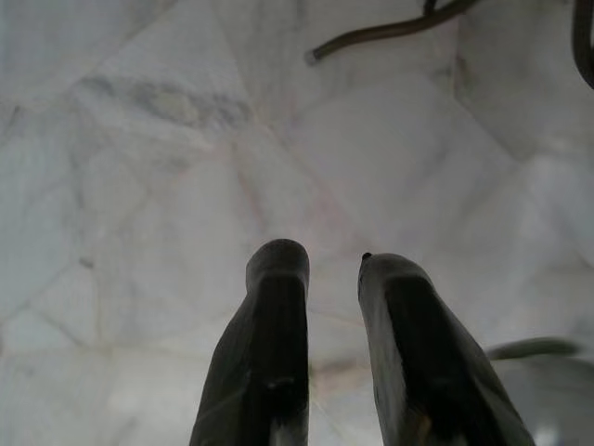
the depth at the spot at pixel (200, 311) in inches? Roughly is fine.
=> 27
What's the depth of the spot at pixel (247, 192) in this frame in inches? Roughly is fine.
=> 28
distance from camera to the spot at pixel (23, 279) in inches? Roughly is fine.
=> 30
does the camera sit more than 70 inches from the spot at pixel (281, 124)
(Y/N)
=> N
